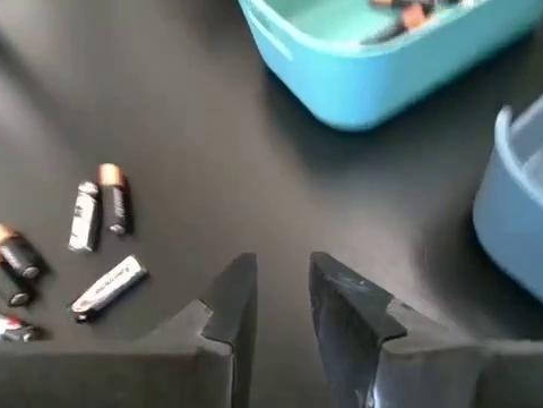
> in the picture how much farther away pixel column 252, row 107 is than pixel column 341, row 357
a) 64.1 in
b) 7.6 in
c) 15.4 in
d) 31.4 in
b
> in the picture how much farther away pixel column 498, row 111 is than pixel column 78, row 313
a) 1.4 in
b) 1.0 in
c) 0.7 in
a
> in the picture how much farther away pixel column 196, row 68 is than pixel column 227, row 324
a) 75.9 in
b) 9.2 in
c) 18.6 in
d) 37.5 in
b
